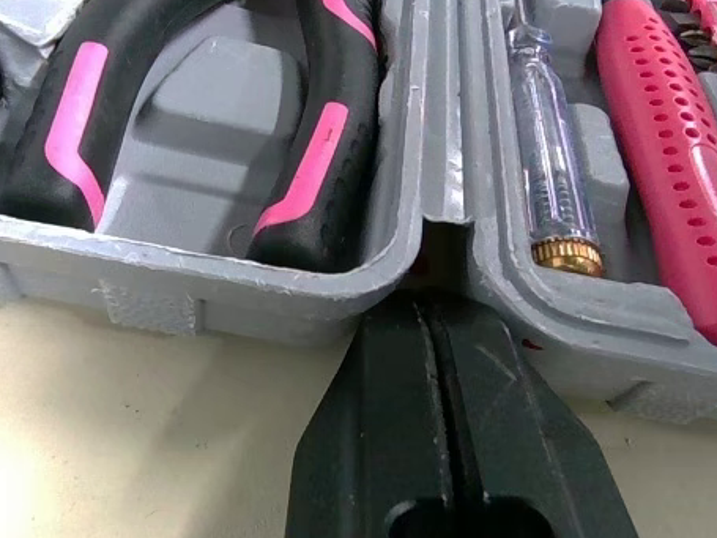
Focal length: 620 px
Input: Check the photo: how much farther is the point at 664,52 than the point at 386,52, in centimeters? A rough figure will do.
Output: About 2 cm further away.
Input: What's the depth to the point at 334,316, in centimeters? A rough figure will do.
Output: 8 cm.
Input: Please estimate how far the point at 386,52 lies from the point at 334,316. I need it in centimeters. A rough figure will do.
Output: That's roughly 6 cm.
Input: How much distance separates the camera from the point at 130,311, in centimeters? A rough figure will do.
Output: Approximately 8 cm.
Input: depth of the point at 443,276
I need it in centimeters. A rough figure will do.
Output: Close to 9 cm.
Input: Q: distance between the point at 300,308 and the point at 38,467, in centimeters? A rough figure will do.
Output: Best guess: 4 cm.
